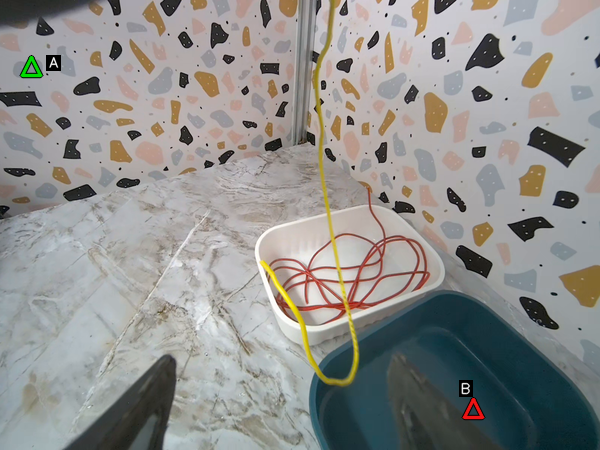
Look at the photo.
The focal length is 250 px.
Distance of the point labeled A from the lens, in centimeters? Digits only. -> 40.8
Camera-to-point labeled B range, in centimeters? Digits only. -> 29.6
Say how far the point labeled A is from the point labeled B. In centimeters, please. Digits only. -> 80.9
